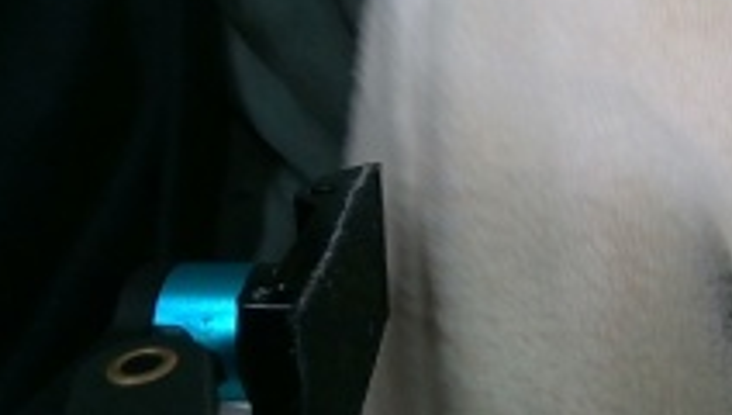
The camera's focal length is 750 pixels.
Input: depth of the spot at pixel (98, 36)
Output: The depth of the spot at pixel (98, 36) is 9.1 inches.
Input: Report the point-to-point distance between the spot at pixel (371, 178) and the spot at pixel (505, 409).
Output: The vector from the spot at pixel (371, 178) to the spot at pixel (505, 409) has a length of 1.6 inches.
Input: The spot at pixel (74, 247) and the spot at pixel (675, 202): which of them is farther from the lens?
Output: Of the spot at pixel (74, 247) and the spot at pixel (675, 202), the more remote from the camera is the spot at pixel (74, 247).
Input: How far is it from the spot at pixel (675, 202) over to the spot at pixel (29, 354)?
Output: The direct distance between the spot at pixel (675, 202) and the spot at pixel (29, 354) works out to 6.2 inches.
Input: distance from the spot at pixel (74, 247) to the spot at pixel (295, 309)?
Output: The distance separating the spot at pixel (74, 247) and the spot at pixel (295, 309) is roughly 6.0 inches.
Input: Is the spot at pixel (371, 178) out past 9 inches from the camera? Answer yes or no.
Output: no
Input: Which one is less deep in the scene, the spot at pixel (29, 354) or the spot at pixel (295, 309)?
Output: From the camera's viewpoint, the closer of the spot at pixel (29, 354) and the spot at pixel (295, 309) is the spot at pixel (295, 309).
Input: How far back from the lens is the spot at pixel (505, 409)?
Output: The spot at pixel (505, 409) appears at a camera distance of 4.5 inches.
